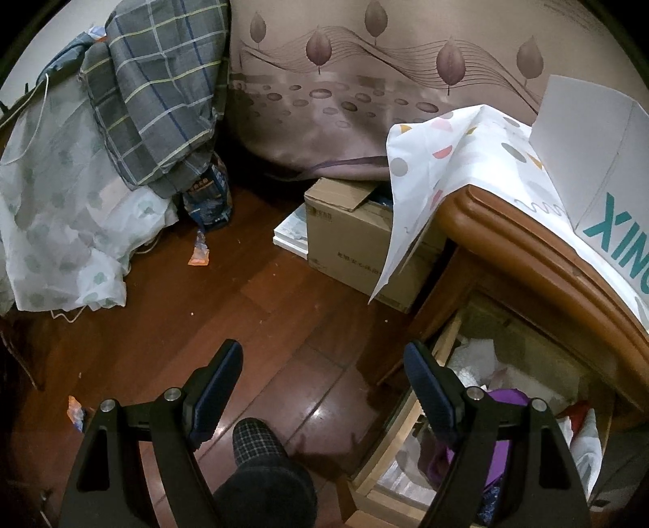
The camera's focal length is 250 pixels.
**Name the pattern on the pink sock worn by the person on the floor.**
The sock is dark, not pink, with a checked pattern.

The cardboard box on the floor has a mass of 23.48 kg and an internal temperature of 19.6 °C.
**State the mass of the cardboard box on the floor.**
The cardboard box on the floor has a mass of 23.48 kg.

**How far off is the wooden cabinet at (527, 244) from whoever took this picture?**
10.6 cm

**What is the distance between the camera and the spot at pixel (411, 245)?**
22.3 cm

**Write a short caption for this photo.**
A gripper's view of a cluttered room with an open drawer of clothes, a cardboard box and a checked cloth above a reddish wooden floor.

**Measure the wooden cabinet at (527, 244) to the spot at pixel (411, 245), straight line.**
12.2 cm

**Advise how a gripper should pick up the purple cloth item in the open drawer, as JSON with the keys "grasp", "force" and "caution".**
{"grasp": "pinch a raised fold from above", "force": "light but firm", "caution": "lift slowly so it does not snag on the drawer edge or drag out other items"}

